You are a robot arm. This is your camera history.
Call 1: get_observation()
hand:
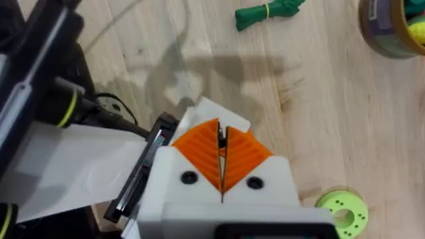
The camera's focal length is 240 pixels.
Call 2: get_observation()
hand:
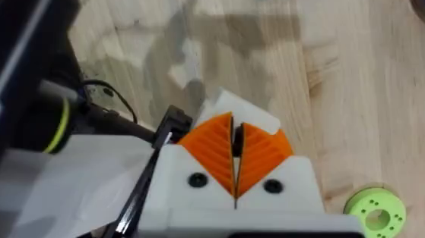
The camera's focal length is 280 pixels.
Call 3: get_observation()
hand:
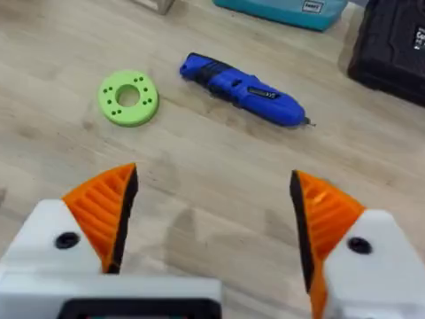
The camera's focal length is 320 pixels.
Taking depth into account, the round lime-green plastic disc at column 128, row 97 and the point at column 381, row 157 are 16.4 inches apart.
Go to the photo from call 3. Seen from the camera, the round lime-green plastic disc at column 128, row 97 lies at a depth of 19.8 inches.
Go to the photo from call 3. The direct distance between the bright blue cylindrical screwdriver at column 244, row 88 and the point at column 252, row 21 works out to 6.1 inches.
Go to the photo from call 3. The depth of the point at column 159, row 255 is 18.3 inches.
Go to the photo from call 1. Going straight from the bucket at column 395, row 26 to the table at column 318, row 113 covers 6.2 inches.
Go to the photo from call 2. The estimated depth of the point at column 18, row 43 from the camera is 2.9 inches.
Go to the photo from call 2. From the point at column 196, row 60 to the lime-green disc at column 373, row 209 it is 13.2 inches.
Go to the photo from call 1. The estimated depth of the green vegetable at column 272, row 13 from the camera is 13.9 inches.
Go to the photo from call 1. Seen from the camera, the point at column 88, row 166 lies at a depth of 6.4 inches.
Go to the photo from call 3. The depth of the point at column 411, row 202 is 20.5 inches.
